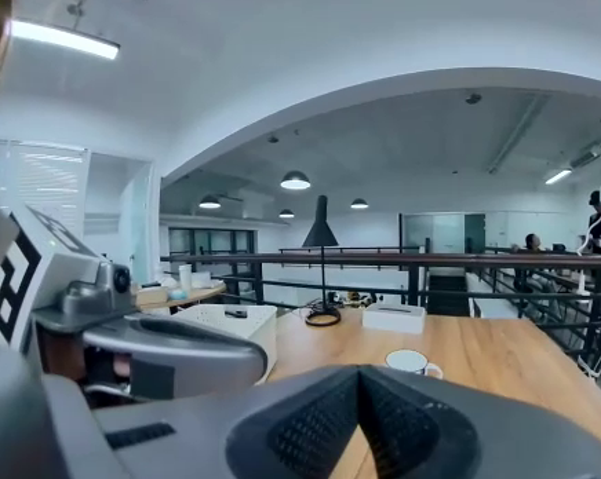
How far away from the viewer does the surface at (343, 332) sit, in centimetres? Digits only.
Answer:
64.1
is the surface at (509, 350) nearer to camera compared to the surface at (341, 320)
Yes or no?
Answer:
yes
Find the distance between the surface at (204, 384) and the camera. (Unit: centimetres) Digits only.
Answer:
9.5
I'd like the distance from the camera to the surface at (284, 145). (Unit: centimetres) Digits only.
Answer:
424.3
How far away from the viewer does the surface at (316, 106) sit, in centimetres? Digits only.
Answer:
150.0
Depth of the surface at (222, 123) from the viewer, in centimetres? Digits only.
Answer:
211.2
